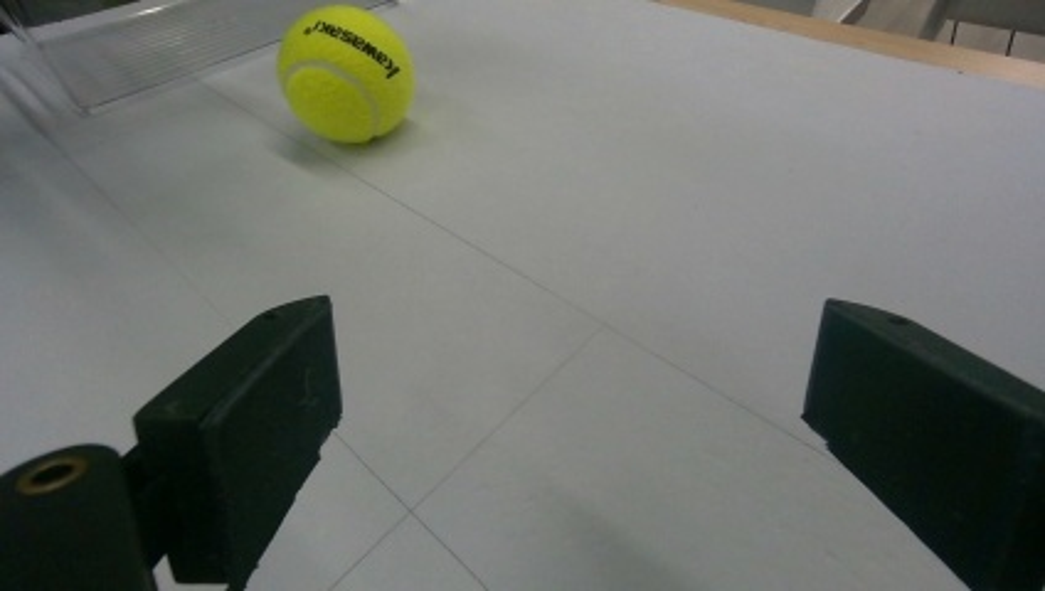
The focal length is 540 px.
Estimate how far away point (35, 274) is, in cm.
23.5
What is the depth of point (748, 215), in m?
0.240
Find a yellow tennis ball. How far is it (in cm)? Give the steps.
Location: (346, 67)
Endpoints: (279, 73), (412, 73)
Span in pixels = 412 - 279 = 133 px
Actual span ≈ 6.4 cm
Depth = focal length · actual span / span in pixels = 540 · 6.4 / 133 = 26.0 cm
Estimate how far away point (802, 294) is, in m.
0.206
